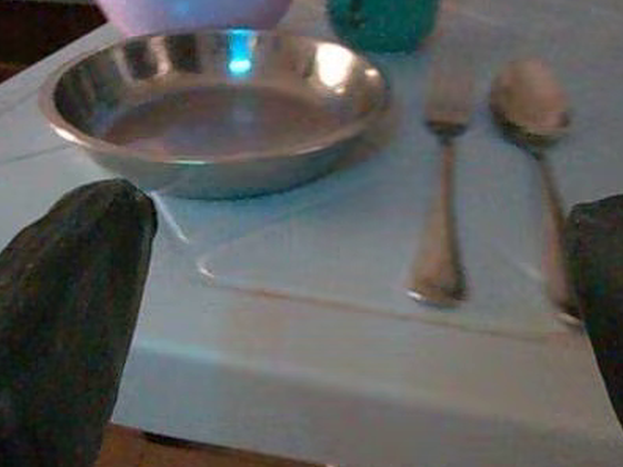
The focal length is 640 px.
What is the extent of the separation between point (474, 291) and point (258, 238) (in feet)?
0.250

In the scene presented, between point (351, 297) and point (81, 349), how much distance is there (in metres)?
0.136

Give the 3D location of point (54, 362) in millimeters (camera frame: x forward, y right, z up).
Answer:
(67, -27, -13)

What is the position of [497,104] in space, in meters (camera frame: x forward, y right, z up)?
(0.314, 0.092, 0.064)

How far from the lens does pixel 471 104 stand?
32.8 cm

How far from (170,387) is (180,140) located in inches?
5.33

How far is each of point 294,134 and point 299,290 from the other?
10.9 centimetres

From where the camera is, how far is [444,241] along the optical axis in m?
0.229

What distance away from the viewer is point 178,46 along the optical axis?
333 mm

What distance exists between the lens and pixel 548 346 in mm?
188

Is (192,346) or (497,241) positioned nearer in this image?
(192,346)

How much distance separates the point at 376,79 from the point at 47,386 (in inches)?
9.79

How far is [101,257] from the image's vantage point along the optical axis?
7.9cm

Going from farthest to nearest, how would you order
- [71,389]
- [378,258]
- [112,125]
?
[112,125] > [378,258] > [71,389]

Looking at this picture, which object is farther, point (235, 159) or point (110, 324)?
point (235, 159)

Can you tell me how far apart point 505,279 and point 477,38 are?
0.283 m

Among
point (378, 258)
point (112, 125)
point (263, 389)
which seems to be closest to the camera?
point (263, 389)

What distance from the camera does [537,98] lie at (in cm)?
31.3

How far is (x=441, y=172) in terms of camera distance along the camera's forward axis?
0.891 ft

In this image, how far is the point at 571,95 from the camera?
0.353 m

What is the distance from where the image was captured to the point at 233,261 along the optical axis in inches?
8.53

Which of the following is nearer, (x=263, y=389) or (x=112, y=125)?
(x=263, y=389)

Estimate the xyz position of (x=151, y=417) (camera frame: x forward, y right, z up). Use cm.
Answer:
(19.4, -4.8, -5.5)
